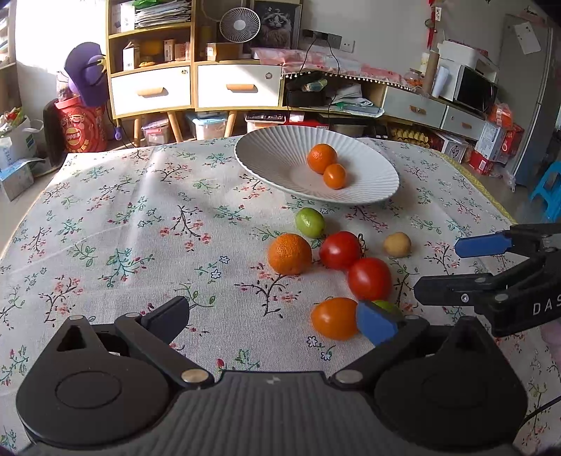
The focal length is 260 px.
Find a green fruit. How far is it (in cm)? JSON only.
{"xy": [309, 222], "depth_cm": 24.0}
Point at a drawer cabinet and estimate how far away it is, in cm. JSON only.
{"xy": [196, 84], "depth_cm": 89.3}
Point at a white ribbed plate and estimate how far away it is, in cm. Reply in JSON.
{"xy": [266, 165], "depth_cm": 30.7}
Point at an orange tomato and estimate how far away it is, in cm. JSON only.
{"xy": [333, 319], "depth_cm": 16.5}
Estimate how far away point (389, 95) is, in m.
1.045
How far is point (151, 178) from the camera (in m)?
0.295
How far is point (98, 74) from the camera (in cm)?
76.7
